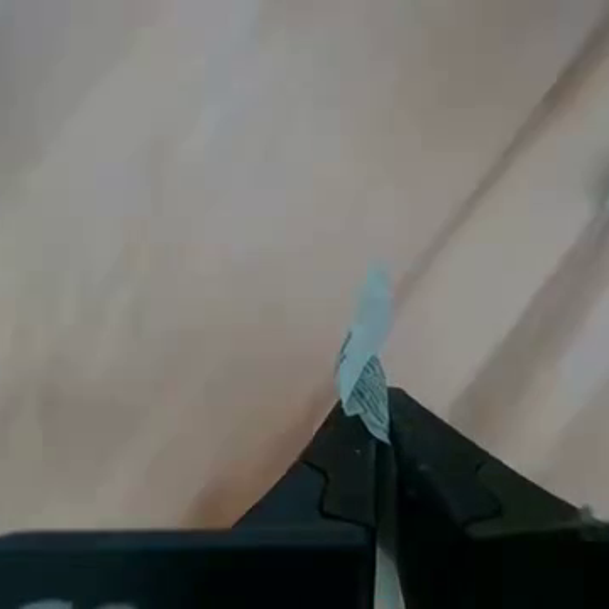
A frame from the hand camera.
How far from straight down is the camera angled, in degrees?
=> Around 5°.
